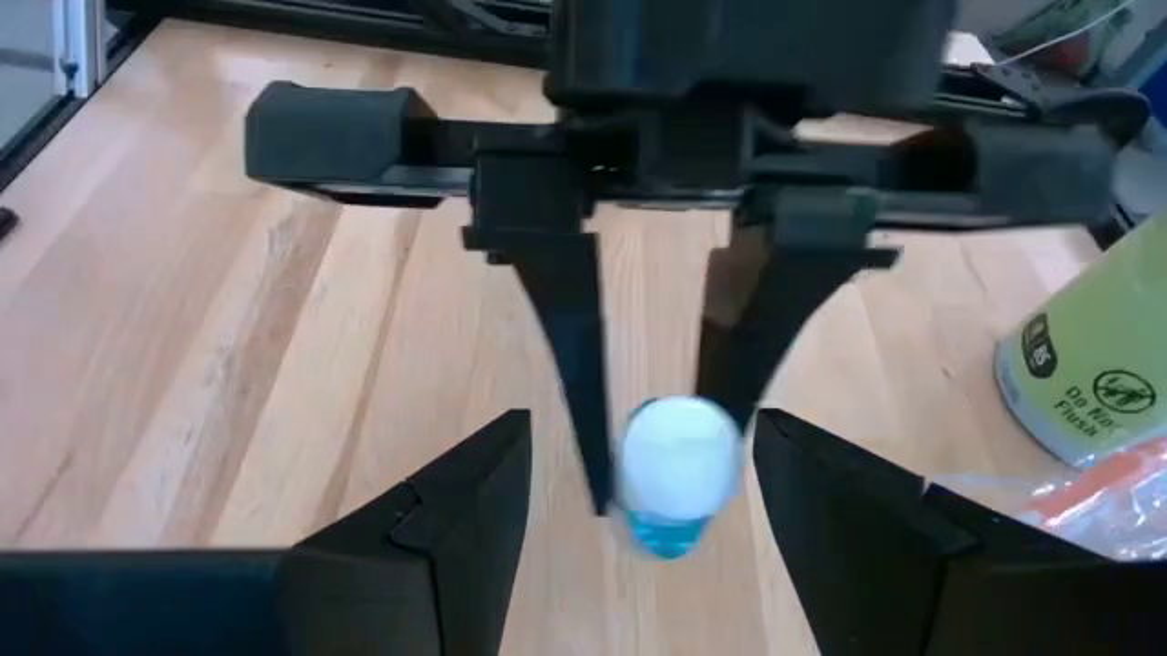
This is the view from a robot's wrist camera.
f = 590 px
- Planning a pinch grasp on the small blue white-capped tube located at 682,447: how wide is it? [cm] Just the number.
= 2.3
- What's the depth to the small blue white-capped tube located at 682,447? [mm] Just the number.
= 107
